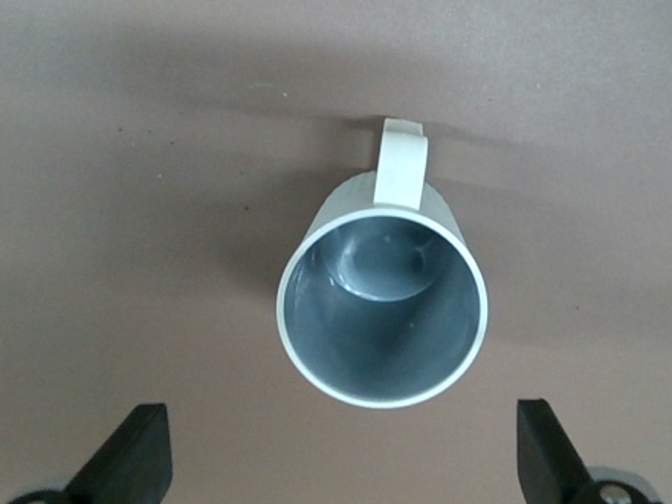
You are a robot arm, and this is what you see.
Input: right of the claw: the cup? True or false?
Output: true
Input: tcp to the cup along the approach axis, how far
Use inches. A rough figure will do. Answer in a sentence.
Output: I'd say 7 in.
